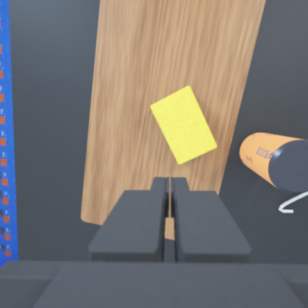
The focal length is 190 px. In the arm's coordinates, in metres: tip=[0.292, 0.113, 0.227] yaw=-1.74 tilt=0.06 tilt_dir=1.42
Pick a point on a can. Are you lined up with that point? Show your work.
Can: pixel (285, 161)
Going straight down, the gripper lands at: (176, 149)
Offset right in the picture ≈ 0.127 m
Offset up in the picture ≈ 0.002 m
Picture right, in the arm's axes = (cos(yaw), sin(yaw)) = (cos(-1.74), sin(-1.74)) = (-0.168, -0.986)
Picture up, in the arm's axes = (-sin(yaw), cos(yaw)) = (0.986, -0.168)
Move = offset right * picture right + offset up * picture up = 0.127 * (-0.168, -0.986) + 0.002 * (0.986, -0.168) = (-0.019, -0.126) m
Goal = tip + move = (0.292, 0.113) + (-0.019, -0.126) = (0.273, -0.013) m
Length of the move = sqrt((-0.019)^2 + (-0.126)^2) = 0.127 m
Lined up (within 0.02 m)? 0.127 >= 0.02, so no
